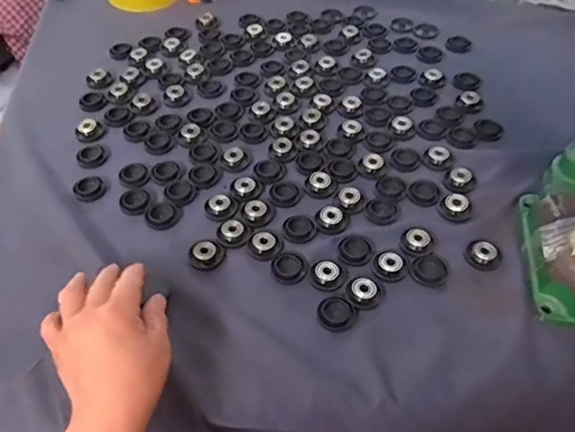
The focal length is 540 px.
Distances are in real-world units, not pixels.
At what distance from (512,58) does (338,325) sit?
508mm

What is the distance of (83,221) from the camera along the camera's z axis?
0.530 meters

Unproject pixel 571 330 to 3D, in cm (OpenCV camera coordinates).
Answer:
(23.8, 9.8, 46.2)

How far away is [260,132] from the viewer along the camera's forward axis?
0.630 m

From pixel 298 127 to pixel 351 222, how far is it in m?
0.149

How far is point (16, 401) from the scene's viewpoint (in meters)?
0.413

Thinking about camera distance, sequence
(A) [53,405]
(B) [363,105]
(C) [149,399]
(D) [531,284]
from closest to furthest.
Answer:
(C) [149,399] < (A) [53,405] < (D) [531,284] < (B) [363,105]

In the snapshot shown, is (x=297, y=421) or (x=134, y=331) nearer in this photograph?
(x=134, y=331)

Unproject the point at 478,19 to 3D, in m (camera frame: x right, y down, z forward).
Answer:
(0.271, -0.279, 0.802)

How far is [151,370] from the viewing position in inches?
14.80

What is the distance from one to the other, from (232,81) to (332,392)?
42.3cm

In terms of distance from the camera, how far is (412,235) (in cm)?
52.7

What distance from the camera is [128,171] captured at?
1.877ft

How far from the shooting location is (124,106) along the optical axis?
653 mm

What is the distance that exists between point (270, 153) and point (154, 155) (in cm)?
13.0

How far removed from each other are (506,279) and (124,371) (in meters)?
0.345

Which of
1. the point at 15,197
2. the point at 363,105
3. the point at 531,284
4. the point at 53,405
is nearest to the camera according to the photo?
the point at 53,405

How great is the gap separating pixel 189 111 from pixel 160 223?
181 millimetres

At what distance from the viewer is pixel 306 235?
1.743 ft

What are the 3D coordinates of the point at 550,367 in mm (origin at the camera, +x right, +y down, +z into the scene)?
(210, 122, 437)

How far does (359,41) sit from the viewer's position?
75.9 cm

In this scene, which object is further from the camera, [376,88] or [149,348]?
[376,88]

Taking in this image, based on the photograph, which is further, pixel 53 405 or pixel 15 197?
pixel 15 197
